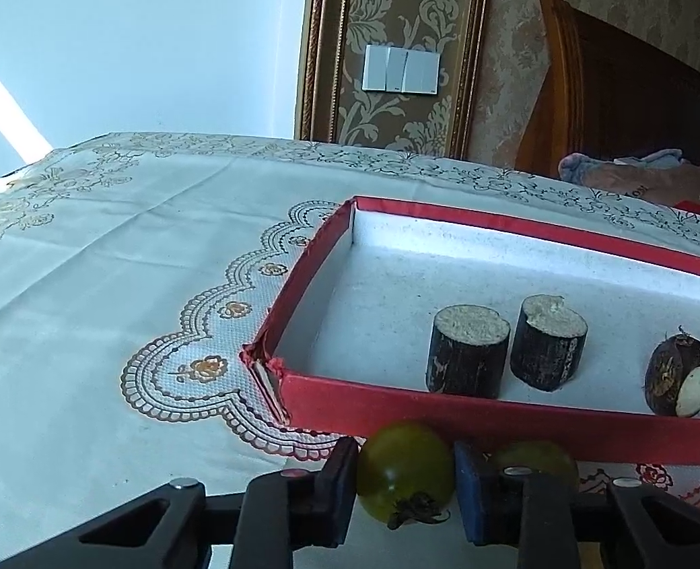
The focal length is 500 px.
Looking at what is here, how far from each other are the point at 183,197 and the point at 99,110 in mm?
489

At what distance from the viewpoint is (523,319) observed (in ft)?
0.736

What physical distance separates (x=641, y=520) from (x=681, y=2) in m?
2.080

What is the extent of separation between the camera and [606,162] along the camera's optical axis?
113.4cm

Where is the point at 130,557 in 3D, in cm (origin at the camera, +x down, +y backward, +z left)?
(4.1, -6.4, 3.5)

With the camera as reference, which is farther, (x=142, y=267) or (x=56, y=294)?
(x=142, y=267)

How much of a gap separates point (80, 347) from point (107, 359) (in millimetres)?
22

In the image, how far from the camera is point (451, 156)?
42.30 inches

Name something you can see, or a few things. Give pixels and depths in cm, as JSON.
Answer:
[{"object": "red tray", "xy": [545, 414], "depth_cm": 16.6}, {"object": "green tomato", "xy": [403, 473], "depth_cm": 13.3}]

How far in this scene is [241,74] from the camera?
2.733 ft

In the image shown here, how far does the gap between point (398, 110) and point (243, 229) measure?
0.693 m

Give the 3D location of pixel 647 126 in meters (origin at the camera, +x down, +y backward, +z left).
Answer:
(-0.519, -1.331, -0.915)

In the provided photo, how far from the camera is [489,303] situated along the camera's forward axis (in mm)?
295

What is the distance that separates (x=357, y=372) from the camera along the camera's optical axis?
22.9cm

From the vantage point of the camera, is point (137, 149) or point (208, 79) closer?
point (137, 149)

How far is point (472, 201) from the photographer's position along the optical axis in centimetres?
46.8

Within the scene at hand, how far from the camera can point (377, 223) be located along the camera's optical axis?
0.343 meters

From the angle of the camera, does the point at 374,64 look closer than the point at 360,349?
No
